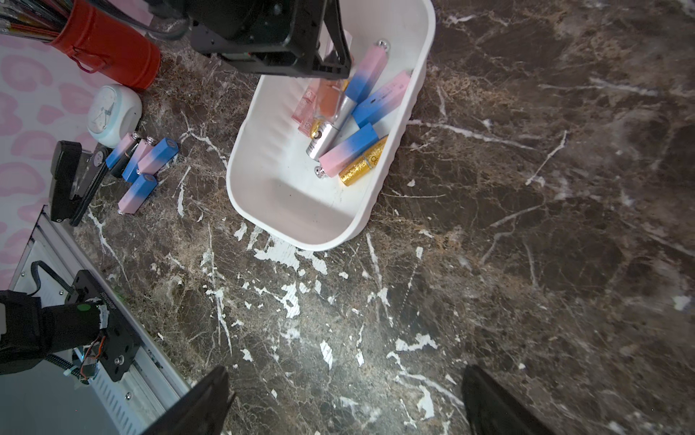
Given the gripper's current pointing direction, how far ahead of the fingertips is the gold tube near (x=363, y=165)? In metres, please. 0.196 m
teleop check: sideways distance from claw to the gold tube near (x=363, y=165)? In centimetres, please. right: 1.8 cm
